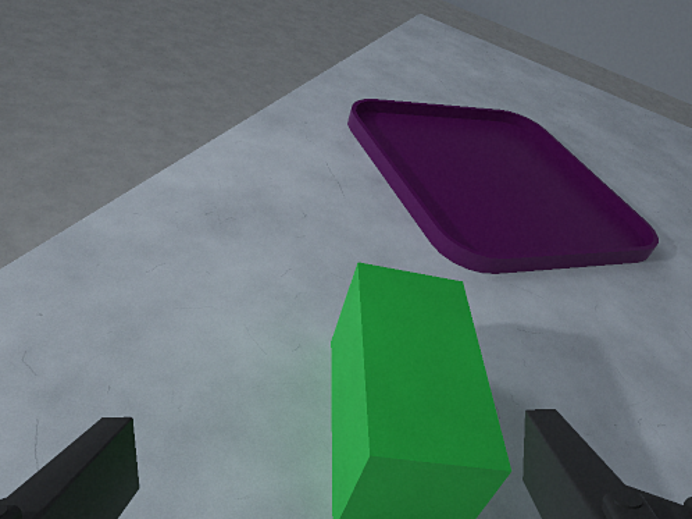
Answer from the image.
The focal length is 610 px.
does the block at (410, 411) fall within 3 in of gripper tips
Write 1 for yes and 0 for no.
0
Would lining up on the spot at pixel (245, 397) mean heading right? Write 1 for yes and 0 for no.
0
Distance between end-effector fingertips and the spot at pixel (274, 348)?
About 8.0 in.
How far is the spot at pixel (278, 265) from the end of the gripper fingers?
About 10.4 in.
How far forward must the end effector still travel before its fingertips draw even with the spot at pixel (245, 397)?
About 6.4 in.
